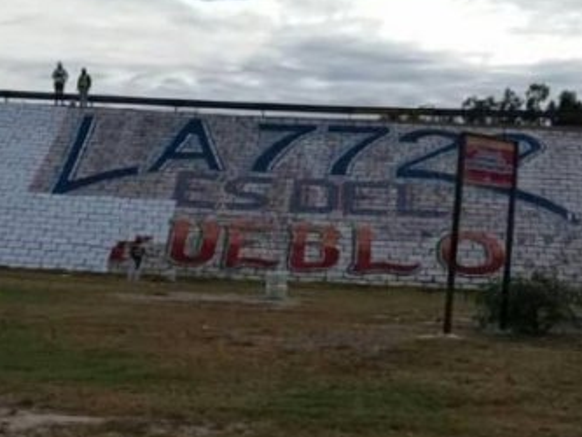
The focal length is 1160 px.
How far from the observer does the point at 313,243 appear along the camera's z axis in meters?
32.1

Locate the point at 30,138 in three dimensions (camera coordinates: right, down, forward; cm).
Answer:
(-828, -253, 3696)

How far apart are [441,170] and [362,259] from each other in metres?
5.00

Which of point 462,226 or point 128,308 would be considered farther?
point 462,226

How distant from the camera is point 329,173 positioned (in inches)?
1374

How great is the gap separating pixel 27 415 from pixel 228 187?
2523 centimetres

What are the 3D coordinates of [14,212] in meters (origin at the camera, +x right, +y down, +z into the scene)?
(-7.87, -0.17, 33.14)

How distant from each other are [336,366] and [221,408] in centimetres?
313

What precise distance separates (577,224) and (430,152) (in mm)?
5473

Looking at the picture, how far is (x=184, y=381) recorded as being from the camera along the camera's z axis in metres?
11.2

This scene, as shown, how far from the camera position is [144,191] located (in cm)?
3411

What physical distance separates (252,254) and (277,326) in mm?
14371

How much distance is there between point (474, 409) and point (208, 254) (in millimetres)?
22105

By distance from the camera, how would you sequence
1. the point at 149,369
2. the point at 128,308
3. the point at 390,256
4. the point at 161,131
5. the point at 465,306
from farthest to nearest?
the point at 161,131 > the point at 390,256 > the point at 465,306 > the point at 128,308 > the point at 149,369

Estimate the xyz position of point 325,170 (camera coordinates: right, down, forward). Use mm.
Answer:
(1056, -1453, 35127)

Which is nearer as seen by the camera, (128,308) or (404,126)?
(128,308)

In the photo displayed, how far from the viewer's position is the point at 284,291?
80.0ft

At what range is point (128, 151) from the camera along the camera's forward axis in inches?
1423

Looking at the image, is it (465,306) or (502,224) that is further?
(502,224)

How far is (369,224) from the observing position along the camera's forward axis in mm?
32807

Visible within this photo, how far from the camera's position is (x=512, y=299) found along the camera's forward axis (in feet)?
57.0

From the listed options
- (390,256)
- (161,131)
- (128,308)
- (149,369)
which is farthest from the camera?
(161,131)

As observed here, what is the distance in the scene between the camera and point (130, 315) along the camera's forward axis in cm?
1838
